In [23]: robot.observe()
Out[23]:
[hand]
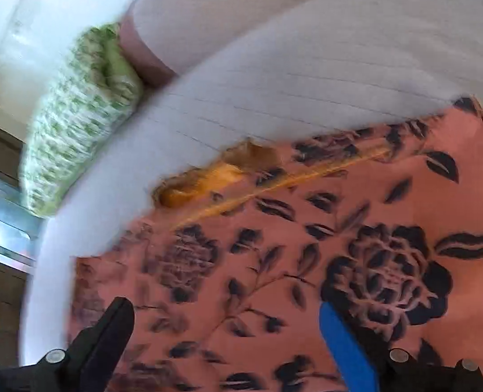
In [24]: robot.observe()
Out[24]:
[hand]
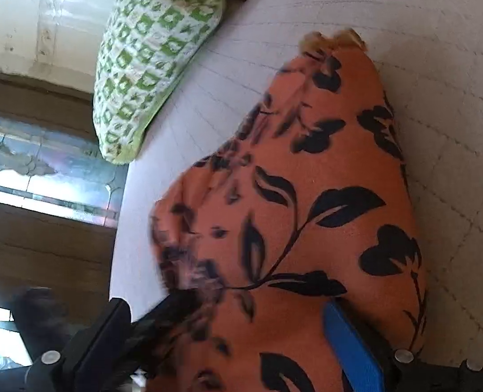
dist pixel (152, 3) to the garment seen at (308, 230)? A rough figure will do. 529 millimetres
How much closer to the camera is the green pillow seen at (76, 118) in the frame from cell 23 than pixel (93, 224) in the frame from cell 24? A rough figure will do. 424 millimetres
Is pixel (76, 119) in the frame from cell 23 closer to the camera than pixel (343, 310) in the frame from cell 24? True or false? False
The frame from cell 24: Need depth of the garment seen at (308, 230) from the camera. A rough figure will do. 128 millimetres
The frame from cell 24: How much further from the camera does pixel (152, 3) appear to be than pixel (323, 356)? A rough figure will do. 320 millimetres
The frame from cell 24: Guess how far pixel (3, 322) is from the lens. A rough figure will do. 672 millimetres
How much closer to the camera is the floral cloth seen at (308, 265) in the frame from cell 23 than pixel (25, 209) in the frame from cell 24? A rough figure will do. 633 millimetres
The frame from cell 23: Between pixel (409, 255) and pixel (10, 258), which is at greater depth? Pixel (10, 258)
